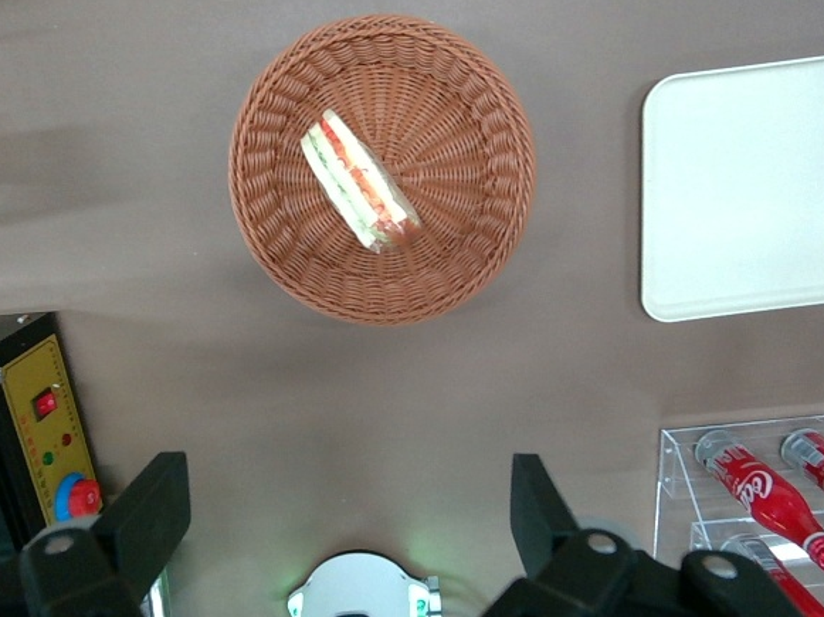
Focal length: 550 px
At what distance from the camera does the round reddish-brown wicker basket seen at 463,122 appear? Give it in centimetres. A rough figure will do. 55
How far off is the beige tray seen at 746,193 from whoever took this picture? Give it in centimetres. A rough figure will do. 59
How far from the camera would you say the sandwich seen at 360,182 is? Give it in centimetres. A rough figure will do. 48
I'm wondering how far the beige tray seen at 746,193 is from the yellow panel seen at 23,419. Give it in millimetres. 792
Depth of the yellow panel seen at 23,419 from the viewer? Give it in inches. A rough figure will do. 22
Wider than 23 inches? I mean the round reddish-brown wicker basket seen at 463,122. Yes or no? No
